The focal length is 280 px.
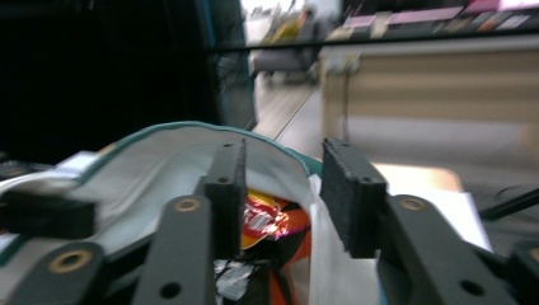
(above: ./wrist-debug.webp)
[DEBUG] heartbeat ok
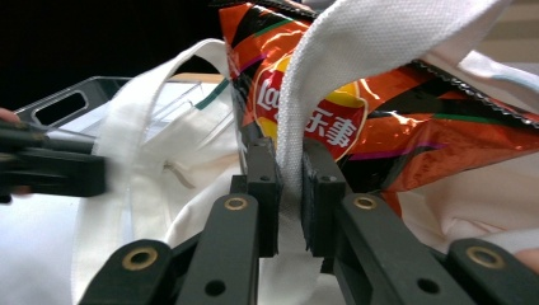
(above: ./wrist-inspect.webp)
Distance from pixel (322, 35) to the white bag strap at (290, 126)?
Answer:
Close to 2.9cm.
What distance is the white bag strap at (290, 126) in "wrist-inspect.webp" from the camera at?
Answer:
It's roughly 8.9cm from the lens.
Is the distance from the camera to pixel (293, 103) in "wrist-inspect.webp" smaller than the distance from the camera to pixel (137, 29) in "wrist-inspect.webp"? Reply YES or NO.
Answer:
YES
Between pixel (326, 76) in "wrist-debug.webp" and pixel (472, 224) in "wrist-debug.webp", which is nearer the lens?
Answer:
Going with pixel (472, 224) in "wrist-debug.webp".
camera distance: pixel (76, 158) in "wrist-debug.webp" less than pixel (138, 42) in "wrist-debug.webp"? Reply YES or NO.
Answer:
YES
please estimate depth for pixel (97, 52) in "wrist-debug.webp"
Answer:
The camera is 134.9cm from pixel (97, 52) in "wrist-debug.webp".
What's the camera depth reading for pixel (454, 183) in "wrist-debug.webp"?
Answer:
Somewhere near 44.0cm.
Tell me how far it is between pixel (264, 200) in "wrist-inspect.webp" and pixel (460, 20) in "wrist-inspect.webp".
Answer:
Estimated: 7.6cm.
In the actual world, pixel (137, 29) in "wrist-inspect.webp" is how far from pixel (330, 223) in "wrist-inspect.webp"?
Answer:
My estimate is 161.2cm.
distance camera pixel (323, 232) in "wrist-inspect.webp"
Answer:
Depth: 7.5cm.
